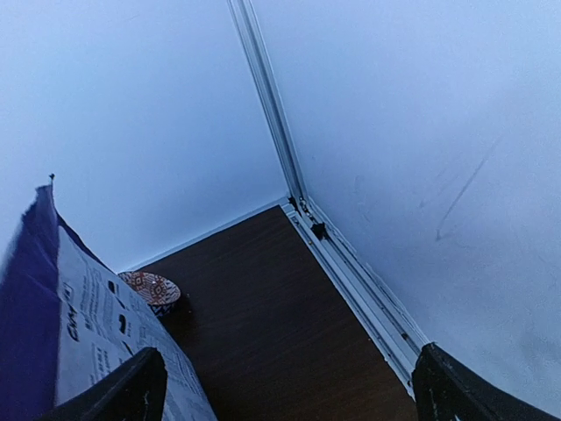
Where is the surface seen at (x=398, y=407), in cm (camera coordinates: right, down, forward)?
(12.4, 21.6, 25.7)

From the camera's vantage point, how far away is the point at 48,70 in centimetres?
35.6

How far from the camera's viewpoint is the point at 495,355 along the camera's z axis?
7.50 inches

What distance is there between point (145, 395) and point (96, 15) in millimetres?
532

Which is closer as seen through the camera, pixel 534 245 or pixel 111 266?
pixel 534 245

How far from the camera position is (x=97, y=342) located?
0.504ft

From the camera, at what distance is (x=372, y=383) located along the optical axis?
0.947 ft

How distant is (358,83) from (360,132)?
0.056m

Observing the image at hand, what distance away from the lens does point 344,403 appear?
279mm

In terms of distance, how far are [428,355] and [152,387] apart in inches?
3.82

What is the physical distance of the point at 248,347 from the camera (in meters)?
0.369

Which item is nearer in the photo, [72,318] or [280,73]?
[72,318]

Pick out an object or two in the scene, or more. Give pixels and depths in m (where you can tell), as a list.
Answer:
- bag (61, 334)
- patterned bowl (152, 288): 0.472 m

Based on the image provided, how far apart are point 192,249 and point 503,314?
523mm

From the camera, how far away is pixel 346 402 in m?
0.280

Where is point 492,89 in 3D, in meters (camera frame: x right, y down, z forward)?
(0.113, -0.065, 0.126)

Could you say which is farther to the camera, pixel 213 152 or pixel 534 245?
pixel 213 152

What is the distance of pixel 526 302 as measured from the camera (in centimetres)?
14.8
